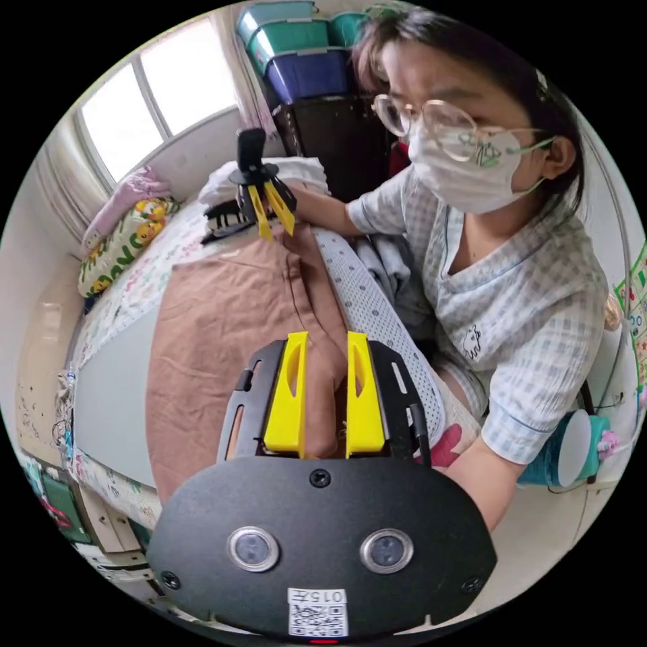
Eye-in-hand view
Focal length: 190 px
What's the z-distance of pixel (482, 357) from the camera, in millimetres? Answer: 308 mm
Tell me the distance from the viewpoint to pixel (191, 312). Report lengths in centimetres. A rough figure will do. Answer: 40 cm
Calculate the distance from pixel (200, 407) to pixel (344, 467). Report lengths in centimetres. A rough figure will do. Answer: 35 cm
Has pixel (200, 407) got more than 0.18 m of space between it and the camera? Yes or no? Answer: yes
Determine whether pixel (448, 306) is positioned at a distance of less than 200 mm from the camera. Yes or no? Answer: no
